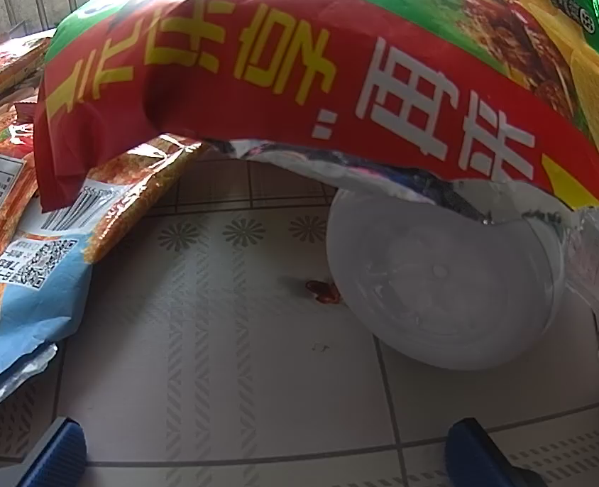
(1) How far from the camera would you say the spot at pixel x=219, y=346 is? (in mm)
Solution: 127
(2) How far from the camera would you say the spot at pixel x=42, y=475 is? (in mm)
Solution: 72
(3) How far from the camera would you say the spot at pixel x=45, y=449 is? (in mm)
Solution: 78
(4) How far from the camera would you say the spot at pixel x=159, y=348 is? (in mm)
Solution: 125
